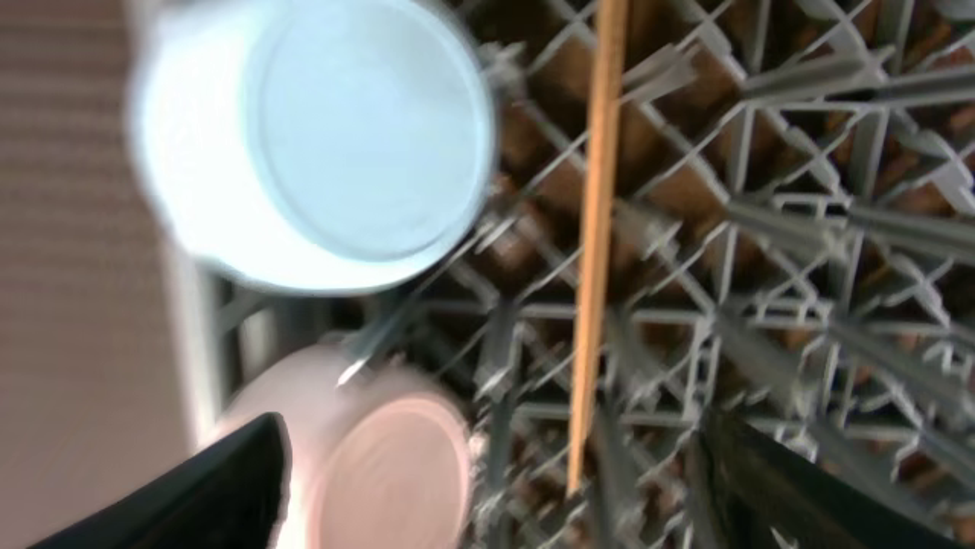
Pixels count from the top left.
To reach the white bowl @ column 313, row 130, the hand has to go left.
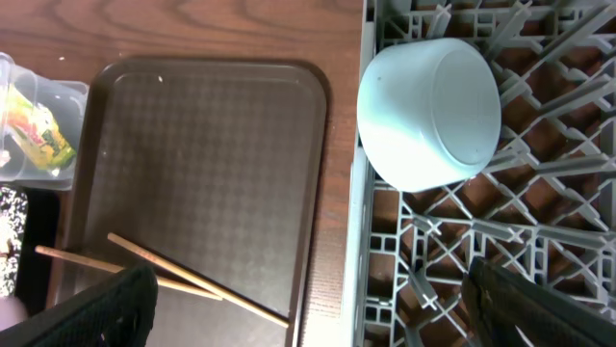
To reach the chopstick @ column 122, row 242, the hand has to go left.
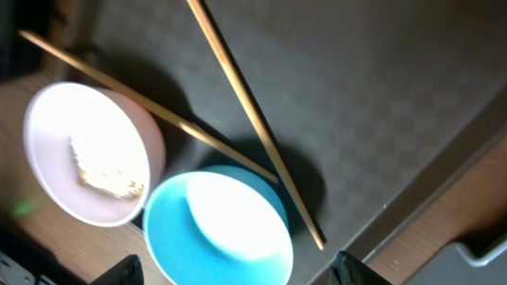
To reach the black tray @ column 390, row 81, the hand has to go right.
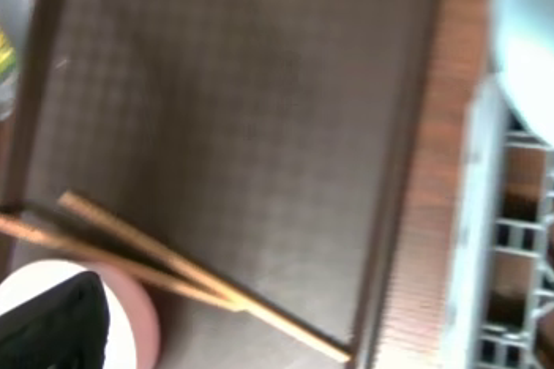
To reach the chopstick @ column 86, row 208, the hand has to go left.
